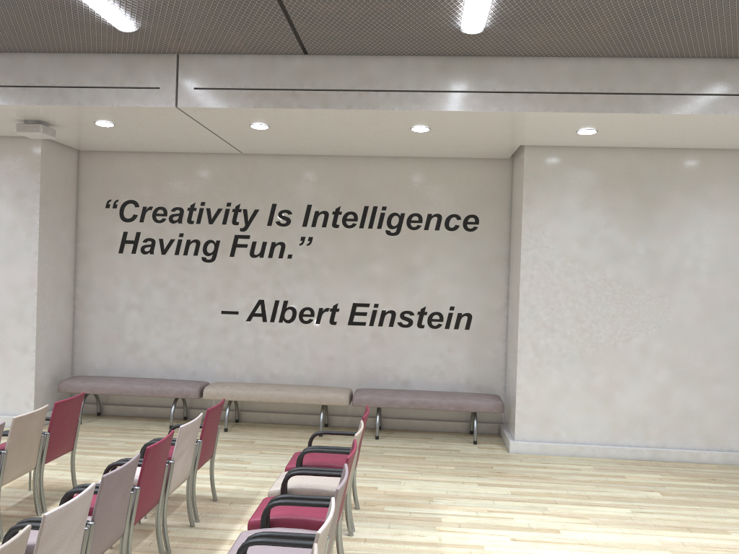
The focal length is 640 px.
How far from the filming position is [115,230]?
8.53m

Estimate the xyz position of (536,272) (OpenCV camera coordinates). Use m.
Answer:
(1.91, -0.06, 7.30)

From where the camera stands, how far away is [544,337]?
7.30m

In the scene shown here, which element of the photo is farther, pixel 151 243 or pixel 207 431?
pixel 151 243

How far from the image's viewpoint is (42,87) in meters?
6.11

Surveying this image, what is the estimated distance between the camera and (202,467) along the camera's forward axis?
6396 mm

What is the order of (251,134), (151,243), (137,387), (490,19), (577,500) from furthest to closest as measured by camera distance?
(151,243) > (137,387) > (251,134) > (577,500) > (490,19)

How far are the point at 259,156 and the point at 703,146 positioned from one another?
528cm

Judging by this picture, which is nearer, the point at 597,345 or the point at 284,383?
the point at 597,345

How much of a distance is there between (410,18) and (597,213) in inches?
135

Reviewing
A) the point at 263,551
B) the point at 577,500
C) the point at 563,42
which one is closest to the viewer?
the point at 263,551

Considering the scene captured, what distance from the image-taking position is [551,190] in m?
7.28

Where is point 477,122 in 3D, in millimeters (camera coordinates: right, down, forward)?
(1050, -1512, 6226)

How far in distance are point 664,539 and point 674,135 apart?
3.89 metres

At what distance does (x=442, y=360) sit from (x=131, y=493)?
500 cm

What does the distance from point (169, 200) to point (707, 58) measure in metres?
6.36

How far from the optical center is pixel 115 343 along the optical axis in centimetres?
853

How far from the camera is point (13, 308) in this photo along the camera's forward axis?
25.4 ft

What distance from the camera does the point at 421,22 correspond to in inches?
200

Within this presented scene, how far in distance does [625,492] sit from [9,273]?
7286 millimetres

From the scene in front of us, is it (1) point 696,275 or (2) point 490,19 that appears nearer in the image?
(2) point 490,19

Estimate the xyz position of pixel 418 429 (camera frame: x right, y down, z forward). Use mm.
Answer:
(633, 1946, 8193)

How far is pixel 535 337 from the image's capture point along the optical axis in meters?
7.30
